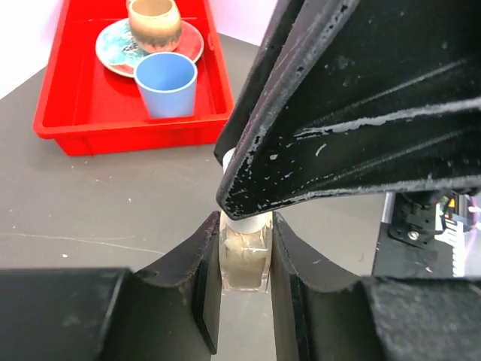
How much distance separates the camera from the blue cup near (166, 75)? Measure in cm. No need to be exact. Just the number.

46

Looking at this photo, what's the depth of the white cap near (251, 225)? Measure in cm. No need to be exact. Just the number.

11

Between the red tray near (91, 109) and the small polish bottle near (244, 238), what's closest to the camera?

small polish bottle

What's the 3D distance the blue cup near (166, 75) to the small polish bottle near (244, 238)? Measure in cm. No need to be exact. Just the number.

42

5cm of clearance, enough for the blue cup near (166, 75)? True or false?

false

